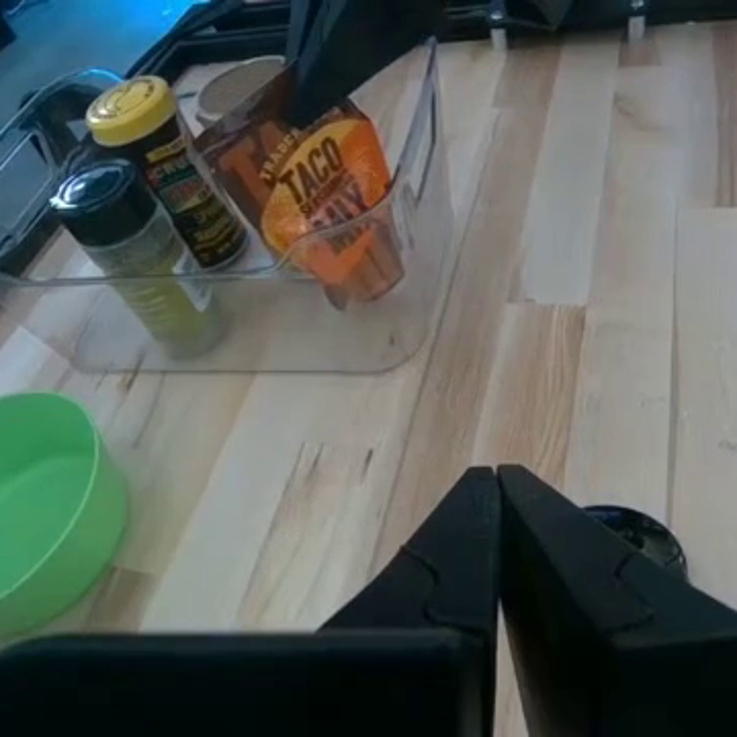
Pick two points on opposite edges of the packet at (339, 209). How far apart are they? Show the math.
Physical size ≈ 10.2 cm
Opposite edges: (249, 96), (396, 280)
Size in pixels = √((396 − 249)² + (280 − 96)²) = 236 px
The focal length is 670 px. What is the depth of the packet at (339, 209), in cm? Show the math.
Distance from the camera = focal length × physical size / size in pixels = 670 × 10.2 / 236 = 29.0 cm
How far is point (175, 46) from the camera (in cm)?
61.9
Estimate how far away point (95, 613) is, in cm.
30.0
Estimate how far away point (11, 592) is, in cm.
26.1
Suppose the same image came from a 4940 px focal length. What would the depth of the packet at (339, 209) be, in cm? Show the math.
Distance from the camera = focal length × physical size / size in pixels = 4940 × 10.2 / 236 = 213.5 cm
